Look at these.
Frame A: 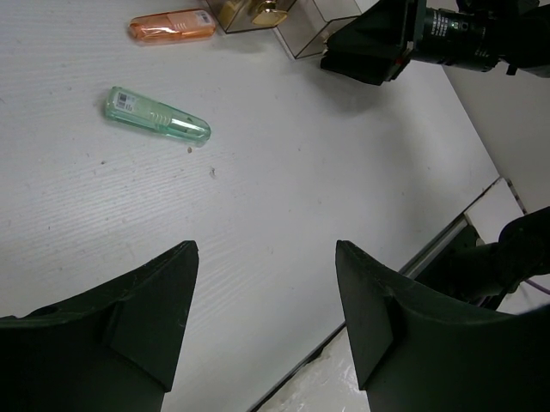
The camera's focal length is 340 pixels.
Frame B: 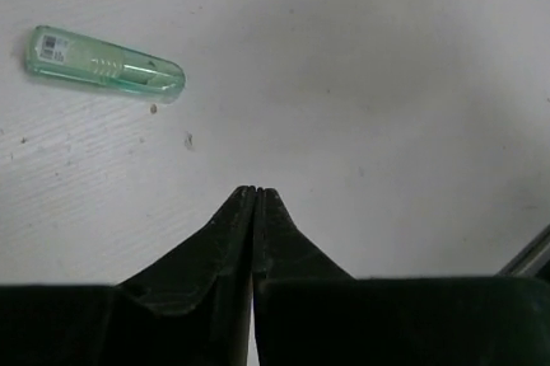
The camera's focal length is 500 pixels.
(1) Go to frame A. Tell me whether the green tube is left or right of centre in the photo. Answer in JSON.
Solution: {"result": "left"}
